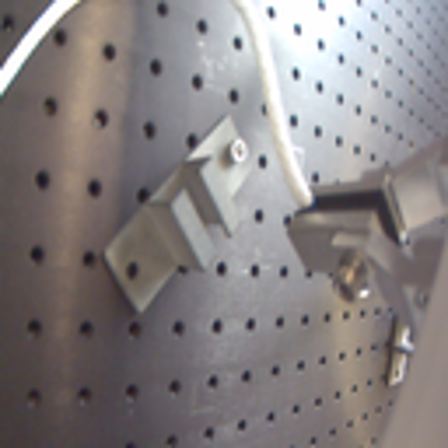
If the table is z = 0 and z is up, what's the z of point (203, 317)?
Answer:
0.0 centimeters
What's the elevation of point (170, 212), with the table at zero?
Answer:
2.6 centimeters
